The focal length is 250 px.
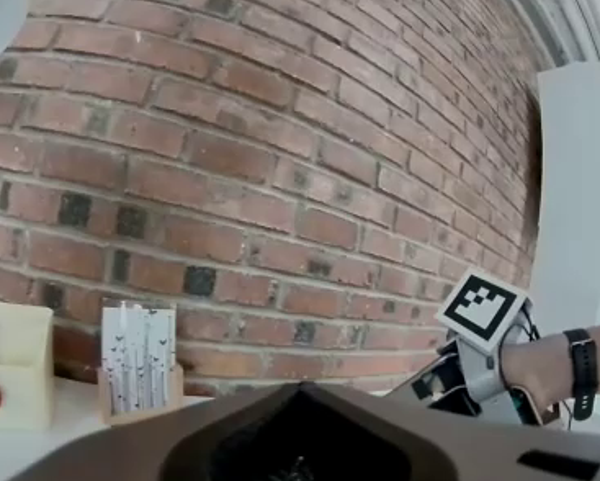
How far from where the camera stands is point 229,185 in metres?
0.325

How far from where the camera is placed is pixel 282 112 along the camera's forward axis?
1.139 feet

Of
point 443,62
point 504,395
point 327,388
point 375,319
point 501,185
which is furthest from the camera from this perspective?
point 501,185

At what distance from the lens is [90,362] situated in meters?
0.252

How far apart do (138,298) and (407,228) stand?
470mm

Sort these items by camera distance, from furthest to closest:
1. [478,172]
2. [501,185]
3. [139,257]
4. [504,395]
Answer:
1. [501,185]
2. [478,172]
3. [139,257]
4. [504,395]

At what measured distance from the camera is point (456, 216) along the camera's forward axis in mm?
530

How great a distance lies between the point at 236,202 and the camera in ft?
1.082

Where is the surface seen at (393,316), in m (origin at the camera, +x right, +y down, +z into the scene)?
(0.188, 0.151, 0.463)

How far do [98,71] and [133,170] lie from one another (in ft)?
0.501

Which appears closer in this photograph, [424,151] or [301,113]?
[301,113]

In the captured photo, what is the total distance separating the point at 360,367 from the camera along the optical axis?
1.439 ft

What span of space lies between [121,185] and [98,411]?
28.0 cm

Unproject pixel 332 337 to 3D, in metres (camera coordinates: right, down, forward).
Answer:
(0.058, 0.169, 0.407)

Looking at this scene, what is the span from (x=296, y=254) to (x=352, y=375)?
10.63 inches

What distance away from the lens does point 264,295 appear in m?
0.353

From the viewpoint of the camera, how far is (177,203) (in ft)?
0.980

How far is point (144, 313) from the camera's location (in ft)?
0.856

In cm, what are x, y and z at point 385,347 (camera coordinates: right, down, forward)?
(17.5, 21.7, 46.2)

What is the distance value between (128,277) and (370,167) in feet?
1.338

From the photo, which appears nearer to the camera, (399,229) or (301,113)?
(301,113)

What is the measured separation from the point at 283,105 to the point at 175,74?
15.7 cm

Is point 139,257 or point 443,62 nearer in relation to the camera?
point 139,257
